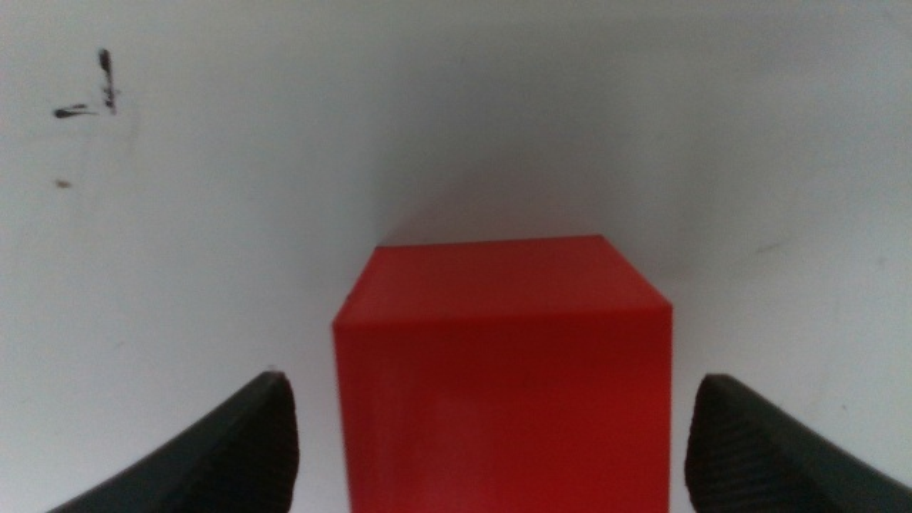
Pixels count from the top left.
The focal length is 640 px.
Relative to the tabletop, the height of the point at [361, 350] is 49 millimetres.
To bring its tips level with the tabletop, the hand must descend 27 millimetres.
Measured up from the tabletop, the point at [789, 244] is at 0 millimetres.
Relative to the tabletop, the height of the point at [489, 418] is 50 millimetres.
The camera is 138 millimetres above the tabletop.
